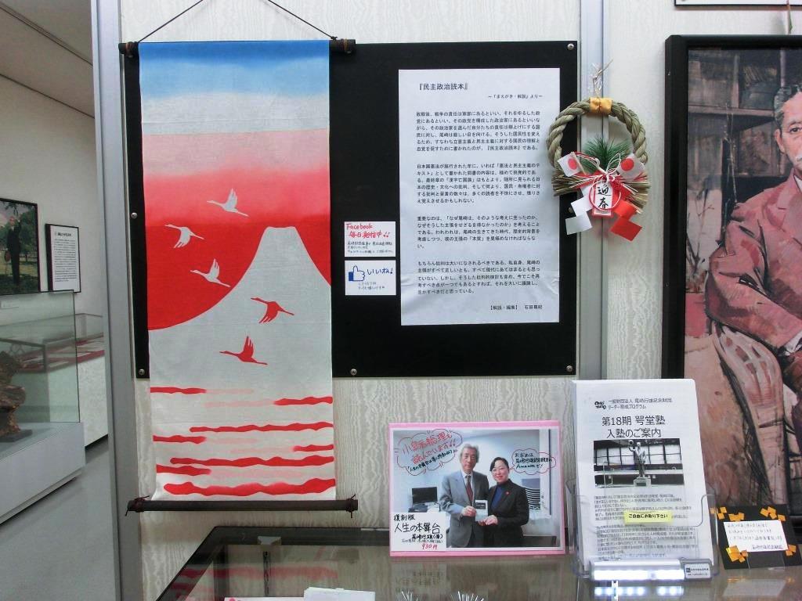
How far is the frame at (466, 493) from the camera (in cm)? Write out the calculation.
Opposite edges: (389, 488), (563, 488)
Physical size ≈ 30.4 cm
Size in the image = 563 - 389 = 174 px
Focal length ≈ 560 px
Distance = focal length × physical size / size in the image = 560 × 30.4 / 174 = 97.8 cm
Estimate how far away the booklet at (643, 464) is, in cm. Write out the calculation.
Opposite edges: (643, 378), (643, 561)
Physical size ≈ 30.3 cm
Size in the image = 561 - 378 = 183 px
Distance = focal length × physical size / size in the image = 560 × 30.3 / 183 = 92.7 cm
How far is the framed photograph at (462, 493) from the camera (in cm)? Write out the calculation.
Opposite edges: (388, 488), (563, 488)
Physical size ≈ 30.7 cm
Size in the image = 563 - 388 = 175 px
Distance = focal length × physical size / size in the image = 560 × 30.7 / 175 = 98.2 cm
